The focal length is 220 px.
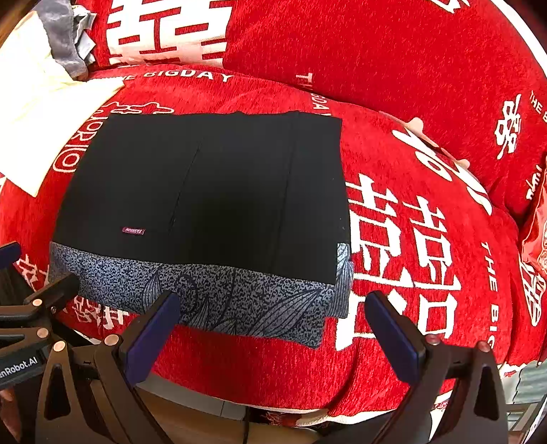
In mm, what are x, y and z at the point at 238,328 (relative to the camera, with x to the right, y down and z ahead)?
(-21, 65, 121)

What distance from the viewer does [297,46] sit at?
0.32m

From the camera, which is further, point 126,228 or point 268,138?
point 268,138

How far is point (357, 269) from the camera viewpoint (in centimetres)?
20.6

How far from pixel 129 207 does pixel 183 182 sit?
5.0 cm

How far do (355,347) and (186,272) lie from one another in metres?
0.17

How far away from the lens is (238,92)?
1.270ft

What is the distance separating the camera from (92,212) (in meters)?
0.14

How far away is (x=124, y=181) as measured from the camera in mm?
160

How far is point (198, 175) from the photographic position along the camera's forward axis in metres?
0.16

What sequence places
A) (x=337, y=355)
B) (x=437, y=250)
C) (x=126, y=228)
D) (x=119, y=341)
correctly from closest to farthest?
(x=119, y=341)
(x=126, y=228)
(x=337, y=355)
(x=437, y=250)

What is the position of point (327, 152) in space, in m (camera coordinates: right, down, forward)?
(0.046, -0.060, 0.177)

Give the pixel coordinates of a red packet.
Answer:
(544, 230)

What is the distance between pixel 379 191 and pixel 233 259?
0.23 meters

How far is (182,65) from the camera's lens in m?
0.40

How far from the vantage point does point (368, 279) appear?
0.20 metres

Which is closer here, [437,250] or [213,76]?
[437,250]

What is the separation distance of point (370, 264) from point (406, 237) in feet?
0.24
